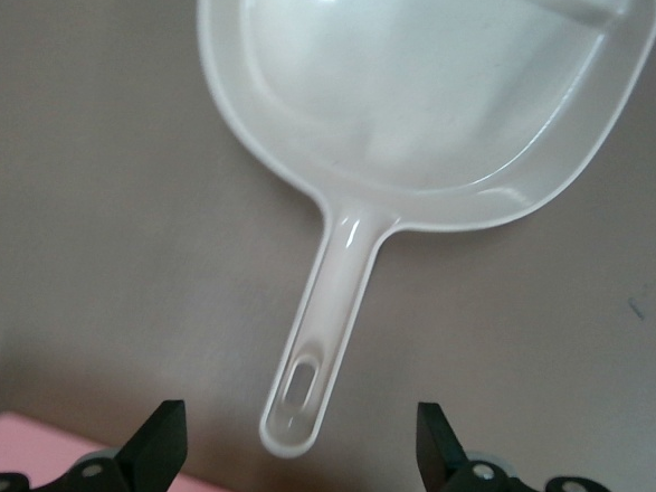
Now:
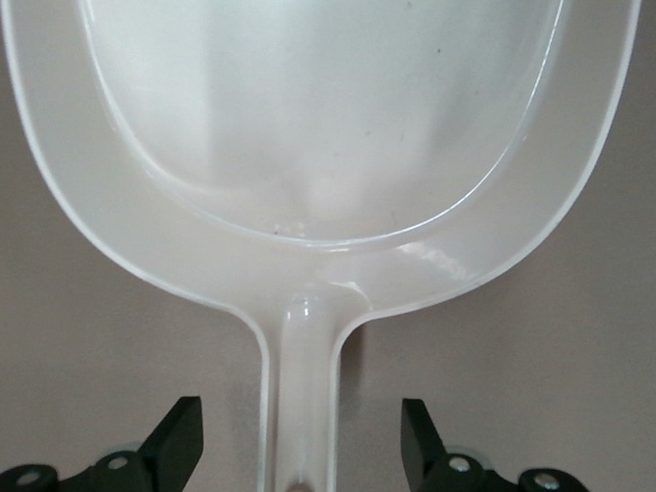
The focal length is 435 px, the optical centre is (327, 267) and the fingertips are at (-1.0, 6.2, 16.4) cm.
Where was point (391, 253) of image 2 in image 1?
[421, 200]
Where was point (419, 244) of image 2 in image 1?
[442, 201]
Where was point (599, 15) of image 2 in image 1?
[612, 76]
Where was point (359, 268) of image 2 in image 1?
[396, 201]
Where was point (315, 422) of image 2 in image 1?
[341, 299]
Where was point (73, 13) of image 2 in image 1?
out of view
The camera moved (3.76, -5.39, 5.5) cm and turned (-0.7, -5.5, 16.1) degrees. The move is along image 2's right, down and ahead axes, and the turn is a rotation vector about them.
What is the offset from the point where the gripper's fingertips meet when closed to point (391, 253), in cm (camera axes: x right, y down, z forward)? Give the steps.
Match in image 1: (421, 200)
Lens distortion: small
Corrected for the turn = (421, 200) rotated by (0.7, 5.5, -16.1) degrees = (442, 163)
Disparity in y = 163 - 253 = -90 px
Pixels from centre = 163 - 267 = -104 px
Depth = (focal length · move down - pixels from centre · move ahead) / disparity = (435 · (-5.39) - (-104) · 5.5) / (-90) = (-2344.65 - (-572)) / (-90) = -1772.65 / (-90) = 19.7 cm
Right of the camera = (x - centre x) · depth / focal length = (391 - 327) · 19.7 / 435 = 2.9 cm
Down from the camera = (y - centre y) · depth / focal length = (253 - 267) · 19.7 / 435 = -0.6 cm
Offset = (right, down, depth) - fingertips = (2.9, -0.6, 19.7) - (-1.0, 6.2, 16.4) = (3.9, -6.8, 3.3) cm
Between the fingers? no
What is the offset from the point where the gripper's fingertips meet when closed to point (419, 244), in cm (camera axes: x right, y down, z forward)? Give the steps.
Match in image 1: (442, 201)
Lens distortion: small
Corrected for the turn = (442, 201) rotated by (0.7, 5.5, -16.1) degrees = (463, 157)
Disparity in y = 157 - 244 = -87 px
Pixels from centre = 157 - 267 = -110 px
Depth = (focal length · move down - pixels from centre · move ahead) / disparity = (435 · (-5.39) - (-110) · 5.5) / (-87) = (-2344.65 - (-605)) / (-87) = -1739.65 / (-87) = 20.0 cm
Right of the camera = (x - centre x) · depth / focal length = (419 - 327) · 20.0 / 435 = 4.2 cm
Down from the camera = (y - centre y) · depth / focal length = (244 - 267) · 20.0 / 435 = -1.1 cm
Offset = (right, down, depth) - fingertips = (4.2, -1.1, 20.0) - (-1.0, 6.2, 16.4) = (5.2, -7.3, 3.6) cm
Between the fingers? no
